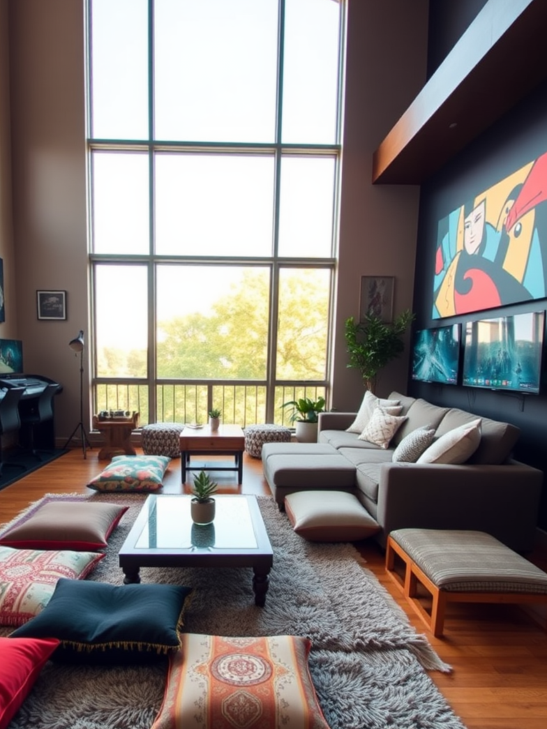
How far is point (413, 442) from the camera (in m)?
3.143
